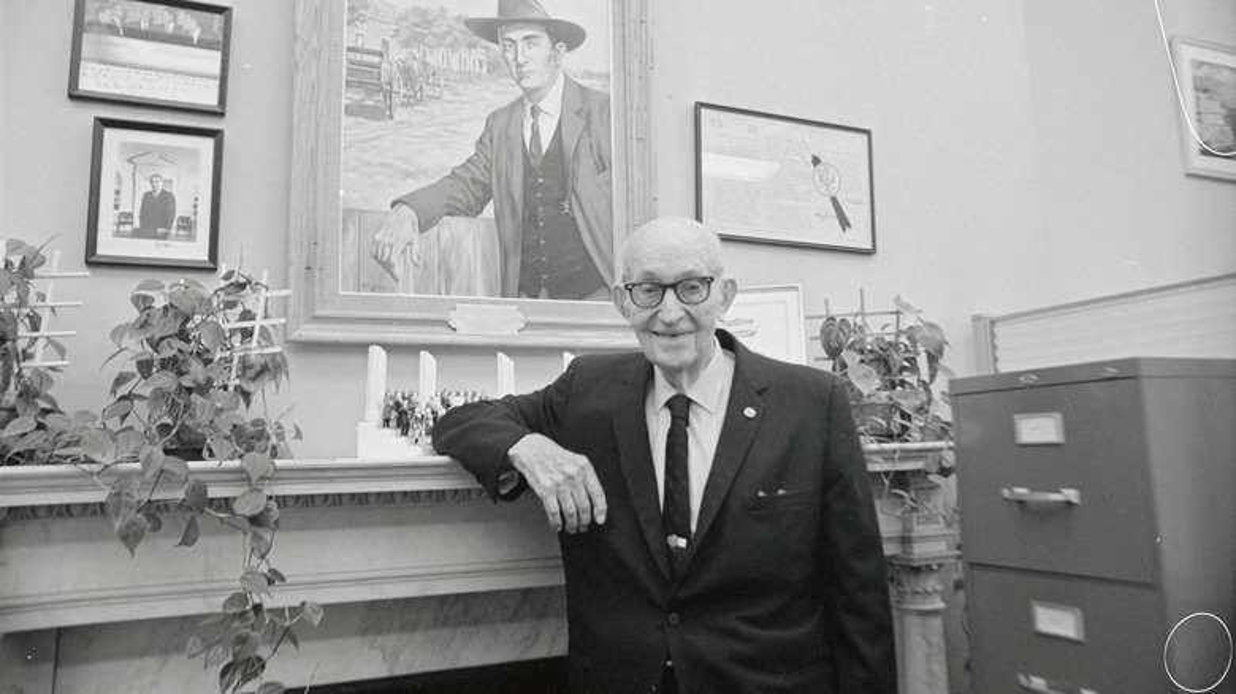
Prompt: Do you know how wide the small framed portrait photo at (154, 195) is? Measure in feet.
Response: 0.8 ft

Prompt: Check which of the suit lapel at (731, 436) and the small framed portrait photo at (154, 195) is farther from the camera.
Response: the small framed portrait photo

